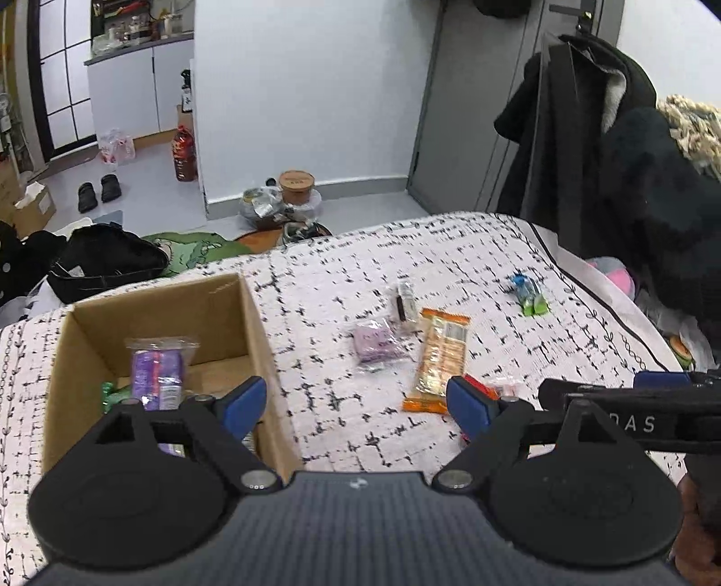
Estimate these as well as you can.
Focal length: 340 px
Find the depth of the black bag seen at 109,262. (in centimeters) 78.2 centimeters
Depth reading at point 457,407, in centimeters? 12.2 centimeters
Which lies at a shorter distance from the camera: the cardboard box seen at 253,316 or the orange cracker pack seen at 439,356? The cardboard box
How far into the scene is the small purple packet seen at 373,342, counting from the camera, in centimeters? 29.7 centimeters
